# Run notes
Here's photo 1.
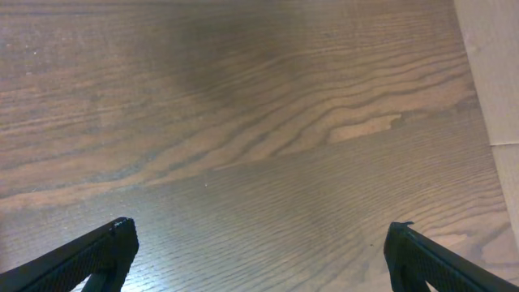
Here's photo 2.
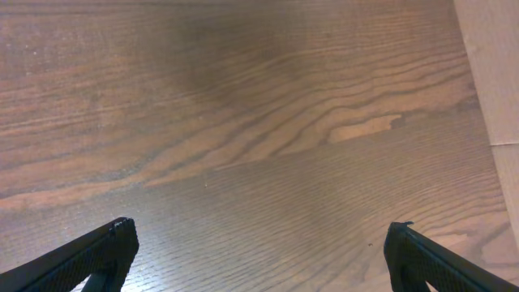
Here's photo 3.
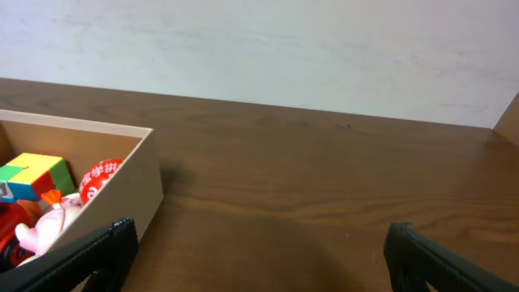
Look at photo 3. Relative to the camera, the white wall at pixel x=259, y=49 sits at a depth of 548 millimetres.
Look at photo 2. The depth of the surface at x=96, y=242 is 74 millimetres.
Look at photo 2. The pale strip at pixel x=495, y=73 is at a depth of 393 millimetres.
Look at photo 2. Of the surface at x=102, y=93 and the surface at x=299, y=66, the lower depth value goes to the surface at x=102, y=93.
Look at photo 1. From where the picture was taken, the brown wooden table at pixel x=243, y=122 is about 306 millimetres away.
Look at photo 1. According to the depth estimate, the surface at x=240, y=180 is 299 millimetres from the camera.
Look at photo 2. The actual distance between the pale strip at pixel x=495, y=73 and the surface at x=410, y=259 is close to 465 millimetres.
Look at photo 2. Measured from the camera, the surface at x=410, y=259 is 79 millimetres away.
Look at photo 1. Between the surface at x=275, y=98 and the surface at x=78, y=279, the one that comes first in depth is the surface at x=78, y=279.
